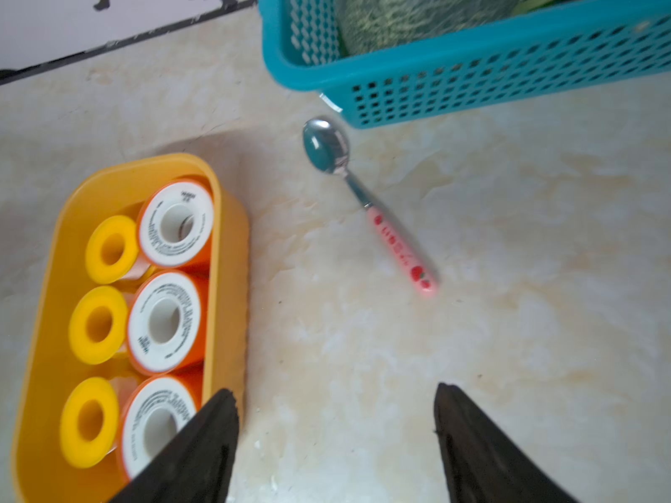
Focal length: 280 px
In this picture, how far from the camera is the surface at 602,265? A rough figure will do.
The depth is 20 cm.

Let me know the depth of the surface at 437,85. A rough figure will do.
The surface at 437,85 sits about 20 cm away.

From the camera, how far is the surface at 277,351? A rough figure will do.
I'd estimate 24 cm.

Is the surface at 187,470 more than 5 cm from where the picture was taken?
Yes

